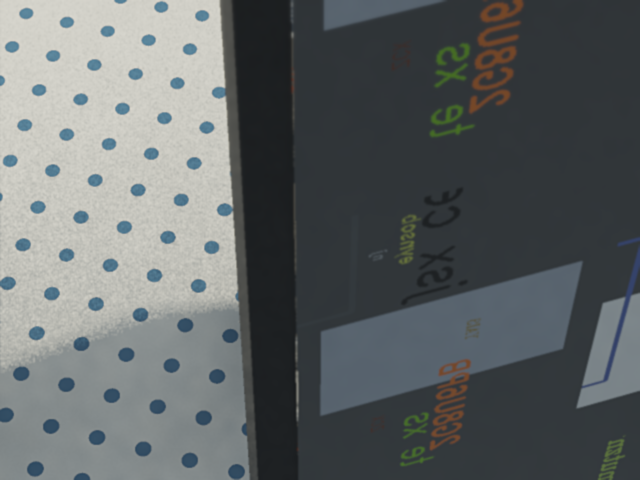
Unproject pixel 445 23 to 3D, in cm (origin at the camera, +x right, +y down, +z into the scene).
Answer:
(1.9, -3.3, 31.4)

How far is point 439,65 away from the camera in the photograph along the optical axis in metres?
0.32

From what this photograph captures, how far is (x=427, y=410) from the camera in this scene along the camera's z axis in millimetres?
433

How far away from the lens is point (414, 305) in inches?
15.38

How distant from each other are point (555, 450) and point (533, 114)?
0.486 ft

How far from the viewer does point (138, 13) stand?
794mm

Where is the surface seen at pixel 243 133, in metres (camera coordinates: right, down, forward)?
(-0.012, -0.017, 0.324)

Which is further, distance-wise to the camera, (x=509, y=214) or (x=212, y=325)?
(x=212, y=325)

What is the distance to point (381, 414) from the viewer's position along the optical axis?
0.43 metres

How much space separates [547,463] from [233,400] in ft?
0.80

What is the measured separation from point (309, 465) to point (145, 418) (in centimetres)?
27.2

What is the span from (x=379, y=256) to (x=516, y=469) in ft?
0.40

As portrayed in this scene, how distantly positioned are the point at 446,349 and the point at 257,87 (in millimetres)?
113

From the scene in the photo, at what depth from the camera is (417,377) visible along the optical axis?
1.372 feet

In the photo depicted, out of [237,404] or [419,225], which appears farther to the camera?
[237,404]

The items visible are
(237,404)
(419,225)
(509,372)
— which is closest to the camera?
(419,225)

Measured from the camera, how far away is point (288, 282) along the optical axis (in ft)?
1.21

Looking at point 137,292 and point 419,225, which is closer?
point 419,225

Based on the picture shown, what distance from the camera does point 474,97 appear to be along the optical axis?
0.34 metres

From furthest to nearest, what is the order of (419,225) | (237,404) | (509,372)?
(237,404) > (509,372) > (419,225)

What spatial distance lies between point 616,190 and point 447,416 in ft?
0.27

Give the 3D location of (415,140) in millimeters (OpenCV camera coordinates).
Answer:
(16, -17, 340)

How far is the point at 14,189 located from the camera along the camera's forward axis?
0.75m
